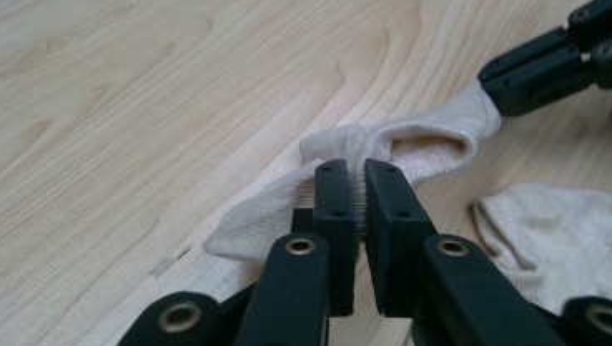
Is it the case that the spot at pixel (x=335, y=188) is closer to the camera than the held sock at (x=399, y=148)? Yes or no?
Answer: Yes.
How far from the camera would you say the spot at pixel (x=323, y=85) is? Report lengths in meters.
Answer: Estimated at 0.209 m.
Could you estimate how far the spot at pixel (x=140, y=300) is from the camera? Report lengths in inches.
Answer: The camera is 5.6 in from the spot at pixel (x=140, y=300).
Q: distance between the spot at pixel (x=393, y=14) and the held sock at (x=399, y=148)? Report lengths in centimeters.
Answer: 14.3 cm or so.
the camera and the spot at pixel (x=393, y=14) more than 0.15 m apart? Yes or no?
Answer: Yes.
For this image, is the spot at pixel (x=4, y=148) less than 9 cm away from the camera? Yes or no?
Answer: No.
